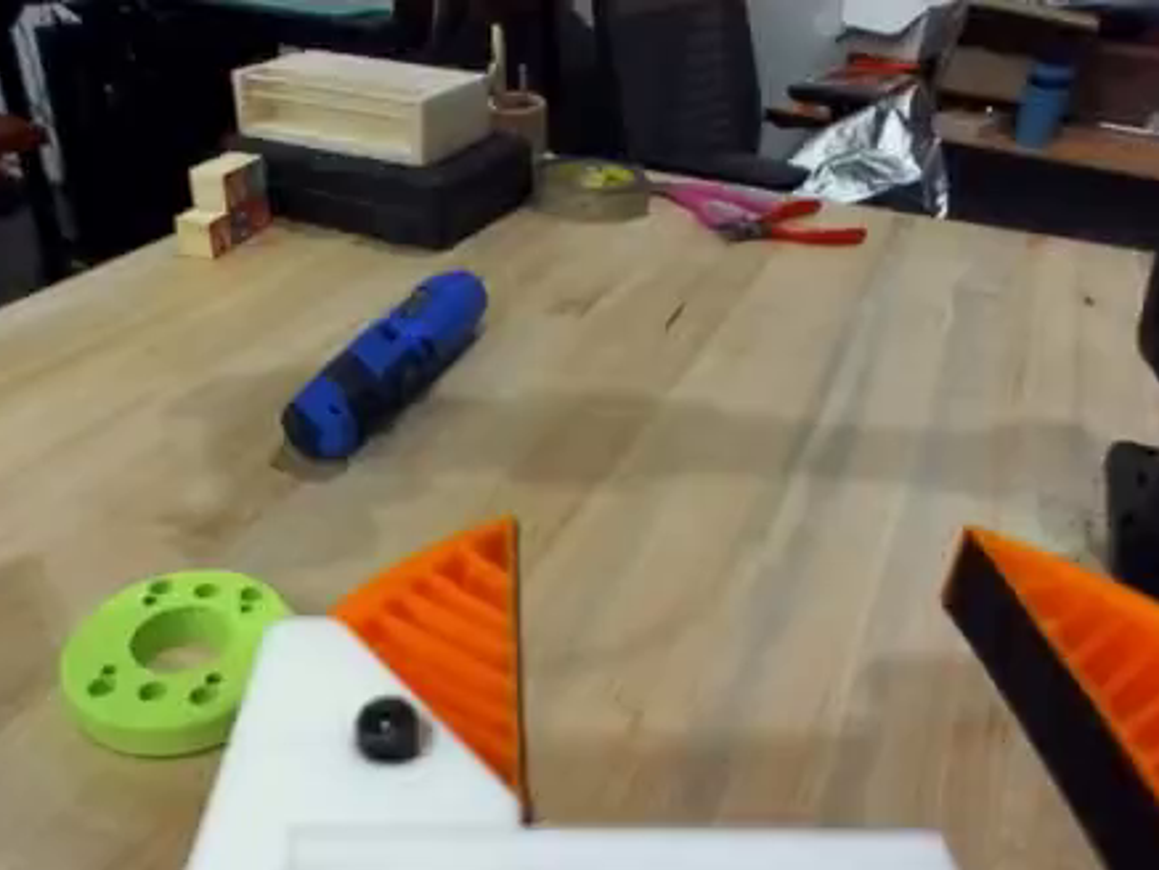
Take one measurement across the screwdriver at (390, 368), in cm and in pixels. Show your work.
Real span: about 5.0 cm
Endpoints: (359, 332), (415, 396)
Span in the image = sqrt((415 - 359)^2 + (396 - 332)^2) = 85 px
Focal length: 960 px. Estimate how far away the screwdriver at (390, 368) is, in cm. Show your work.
Distance from the camera = focal length * real span / span in the image = 960 * 5.0 / 85 = 56.5 cm
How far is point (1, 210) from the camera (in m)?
3.243
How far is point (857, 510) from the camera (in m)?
0.497
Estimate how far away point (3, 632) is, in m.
0.406
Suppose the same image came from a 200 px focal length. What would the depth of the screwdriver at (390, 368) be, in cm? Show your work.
Distance from the camera = focal length * real span / span in the image = 200 * 5.0 / 85 = 11.8 cm
